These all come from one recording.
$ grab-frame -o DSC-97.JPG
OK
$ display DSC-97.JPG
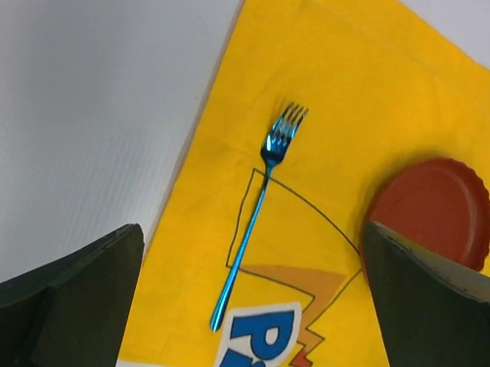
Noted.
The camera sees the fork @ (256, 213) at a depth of 339 mm.
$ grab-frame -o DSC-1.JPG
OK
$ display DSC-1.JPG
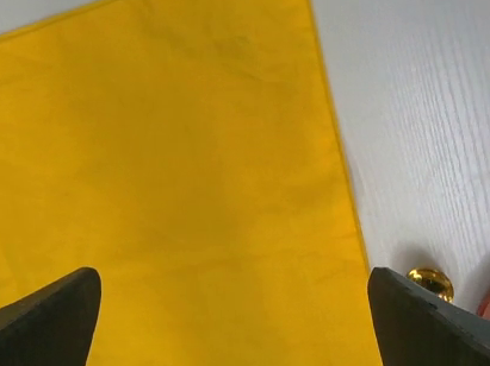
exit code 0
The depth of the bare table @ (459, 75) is 287 mm.
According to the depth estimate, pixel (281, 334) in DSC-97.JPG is 376 mm from the camera.
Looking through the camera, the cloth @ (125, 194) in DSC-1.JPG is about 340 mm away.
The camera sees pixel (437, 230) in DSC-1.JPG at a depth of 312 mm.
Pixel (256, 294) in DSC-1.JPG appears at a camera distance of 344 mm.
